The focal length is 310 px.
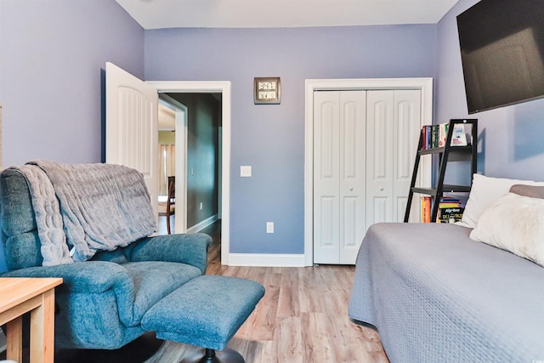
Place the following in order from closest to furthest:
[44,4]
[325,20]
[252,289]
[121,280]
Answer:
1. [121,280]
2. [252,289]
3. [44,4]
4. [325,20]

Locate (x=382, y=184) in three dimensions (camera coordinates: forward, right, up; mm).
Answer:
(3248, 1148, -35)

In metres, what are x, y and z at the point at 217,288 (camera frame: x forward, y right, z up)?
(1.50, -0.26, -0.51)

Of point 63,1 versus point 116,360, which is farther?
point 63,1

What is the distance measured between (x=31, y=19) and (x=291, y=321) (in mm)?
2404

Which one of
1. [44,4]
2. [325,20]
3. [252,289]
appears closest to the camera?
[252,289]

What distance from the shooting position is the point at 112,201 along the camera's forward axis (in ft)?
6.04

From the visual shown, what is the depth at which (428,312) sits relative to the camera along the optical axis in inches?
41.8

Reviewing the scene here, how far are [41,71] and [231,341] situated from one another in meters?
1.98

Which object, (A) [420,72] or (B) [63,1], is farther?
(A) [420,72]

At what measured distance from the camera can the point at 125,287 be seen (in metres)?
1.28

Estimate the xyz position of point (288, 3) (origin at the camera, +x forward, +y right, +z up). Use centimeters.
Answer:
(274, 14, 155)

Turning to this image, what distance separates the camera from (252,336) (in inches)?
72.1

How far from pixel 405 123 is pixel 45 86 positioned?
306 centimetres

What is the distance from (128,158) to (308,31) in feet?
6.97

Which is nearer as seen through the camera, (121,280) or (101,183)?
(121,280)

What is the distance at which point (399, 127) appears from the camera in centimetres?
322

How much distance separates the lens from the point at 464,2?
2.59 meters

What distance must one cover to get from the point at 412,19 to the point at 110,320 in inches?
134

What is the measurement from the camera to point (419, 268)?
122 centimetres

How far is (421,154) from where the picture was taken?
2834mm

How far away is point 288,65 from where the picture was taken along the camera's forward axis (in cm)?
320

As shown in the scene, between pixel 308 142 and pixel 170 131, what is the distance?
7.76 meters
